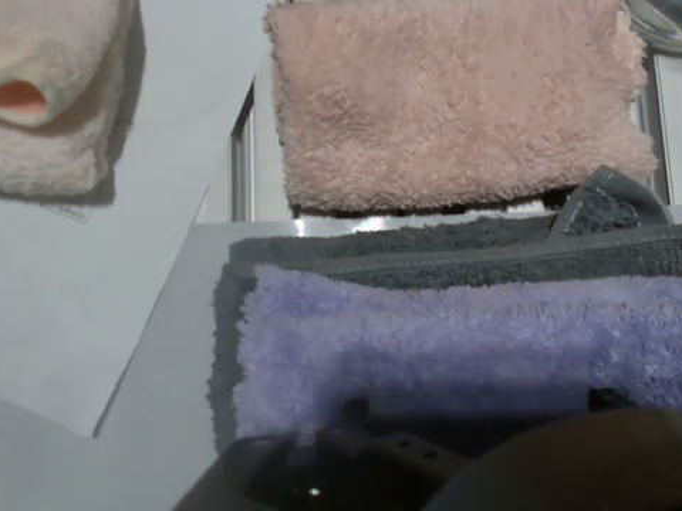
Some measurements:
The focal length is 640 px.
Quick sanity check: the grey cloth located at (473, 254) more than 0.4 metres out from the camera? nope
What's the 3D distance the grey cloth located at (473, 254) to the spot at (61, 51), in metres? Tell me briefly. Around 0.165 metres, point to point.
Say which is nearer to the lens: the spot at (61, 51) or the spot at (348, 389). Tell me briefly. The spot at (348, 389), I think.
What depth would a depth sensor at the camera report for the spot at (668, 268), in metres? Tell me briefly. Somewhere near 0.225 metres.
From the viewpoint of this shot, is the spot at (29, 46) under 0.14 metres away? nope
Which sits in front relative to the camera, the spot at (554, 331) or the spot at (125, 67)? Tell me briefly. The spot at (554, 331), it seems.
